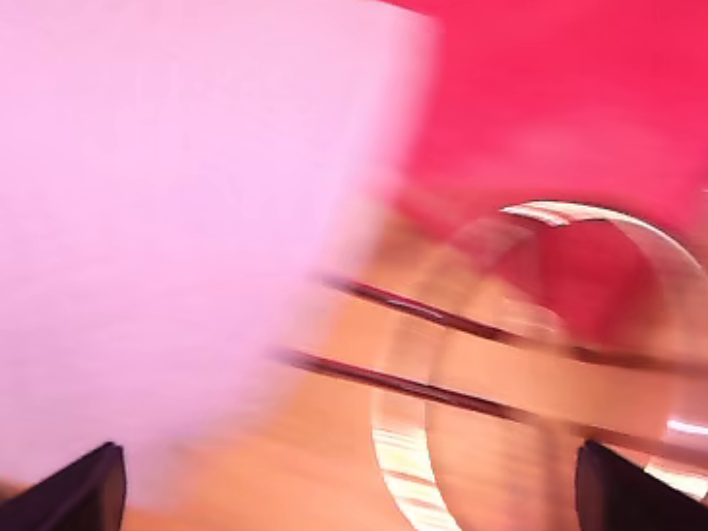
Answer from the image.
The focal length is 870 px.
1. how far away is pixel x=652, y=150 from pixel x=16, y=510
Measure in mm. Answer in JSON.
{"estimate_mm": 266}
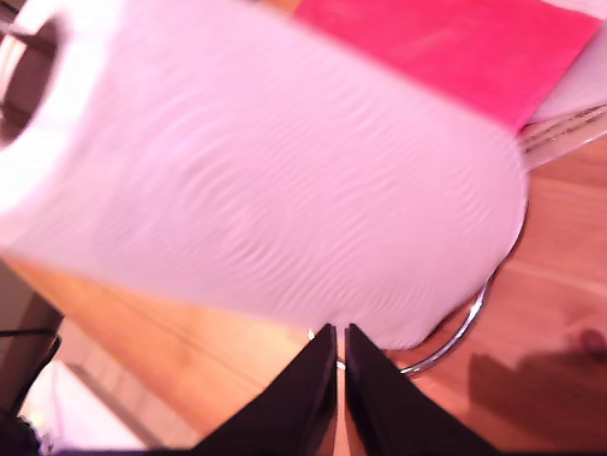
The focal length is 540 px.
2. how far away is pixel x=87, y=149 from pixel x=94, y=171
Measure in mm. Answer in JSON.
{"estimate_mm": 6}
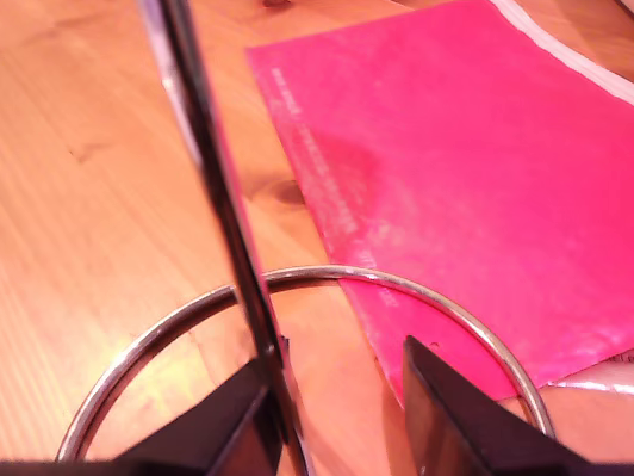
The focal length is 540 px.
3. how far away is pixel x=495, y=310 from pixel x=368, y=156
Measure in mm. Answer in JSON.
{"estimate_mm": 97}
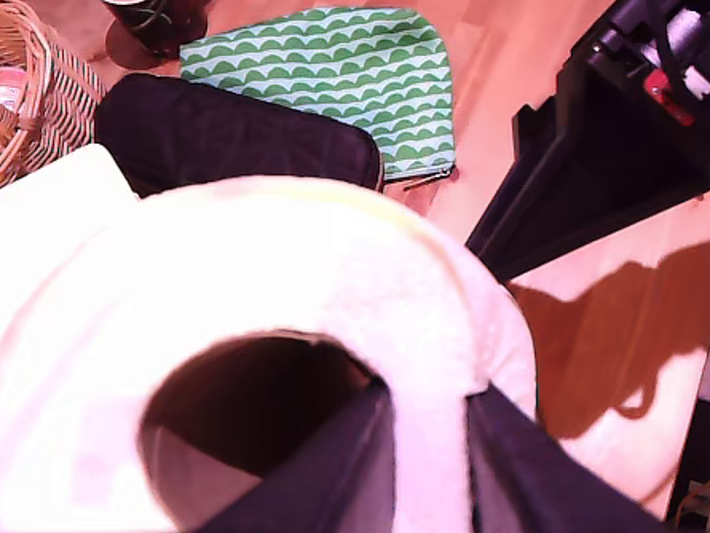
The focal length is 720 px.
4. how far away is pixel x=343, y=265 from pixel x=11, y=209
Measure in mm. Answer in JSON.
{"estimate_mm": 467}
